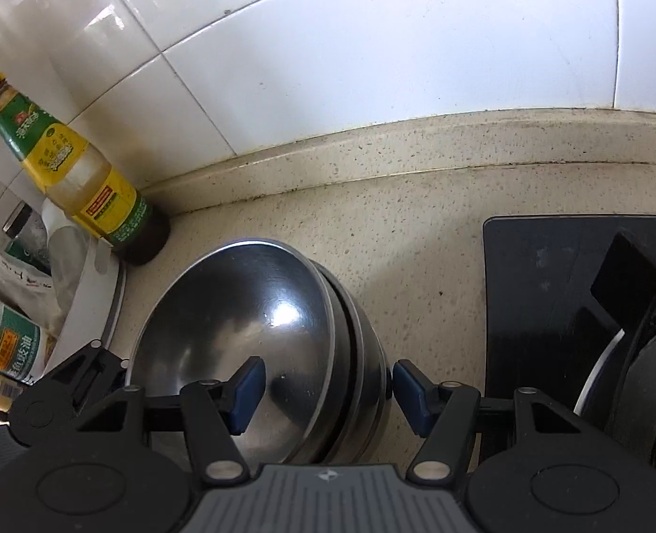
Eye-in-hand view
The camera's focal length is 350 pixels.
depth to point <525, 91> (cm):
20.6
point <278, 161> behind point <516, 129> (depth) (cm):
7.8
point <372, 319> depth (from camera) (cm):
22.6
